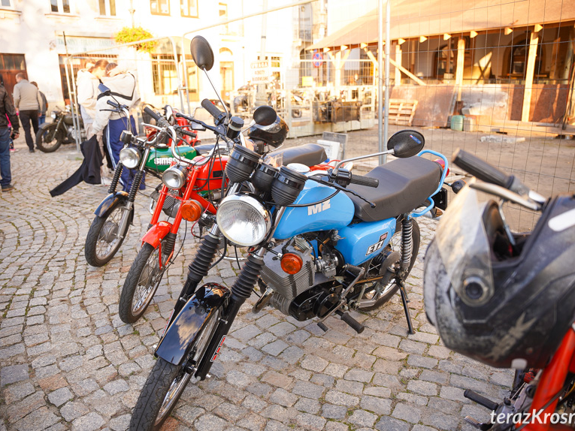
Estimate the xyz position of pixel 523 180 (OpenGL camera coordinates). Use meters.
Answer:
(3.33, 0.49, -6.24)

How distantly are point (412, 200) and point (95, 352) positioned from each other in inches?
89.3

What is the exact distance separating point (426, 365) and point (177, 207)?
2.10m

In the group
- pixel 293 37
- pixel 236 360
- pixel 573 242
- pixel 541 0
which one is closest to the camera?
pixel 573 242

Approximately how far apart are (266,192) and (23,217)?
15.8 feet

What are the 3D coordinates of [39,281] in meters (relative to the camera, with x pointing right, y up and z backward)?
(-2.14, -0.58, -3.86)

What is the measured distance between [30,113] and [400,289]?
35.1 feet

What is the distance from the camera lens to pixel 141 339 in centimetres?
302

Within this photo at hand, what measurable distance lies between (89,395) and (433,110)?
12020 millimetres

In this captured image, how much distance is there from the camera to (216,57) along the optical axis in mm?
23893

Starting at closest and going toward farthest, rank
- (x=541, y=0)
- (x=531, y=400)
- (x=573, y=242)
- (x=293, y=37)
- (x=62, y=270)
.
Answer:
1. (x=573, y=242)
2. (x=531, y=400)
3. (x=62, y=270)
4. (x=541, y=0)
5. (x=293, y=37)

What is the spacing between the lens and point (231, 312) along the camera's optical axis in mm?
2202

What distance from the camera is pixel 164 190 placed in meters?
3.39

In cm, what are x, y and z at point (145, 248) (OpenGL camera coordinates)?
(-96, -22, -301)

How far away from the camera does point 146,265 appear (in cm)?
306

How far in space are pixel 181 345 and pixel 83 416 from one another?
808mm

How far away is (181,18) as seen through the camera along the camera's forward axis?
23.4m

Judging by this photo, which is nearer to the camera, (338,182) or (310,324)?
(338,182)

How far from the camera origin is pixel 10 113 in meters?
6.82

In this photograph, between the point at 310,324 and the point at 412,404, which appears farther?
the point at 310,324

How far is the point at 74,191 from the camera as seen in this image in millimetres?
6844

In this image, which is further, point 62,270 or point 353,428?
point 62,270

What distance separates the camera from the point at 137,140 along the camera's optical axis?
151 inches
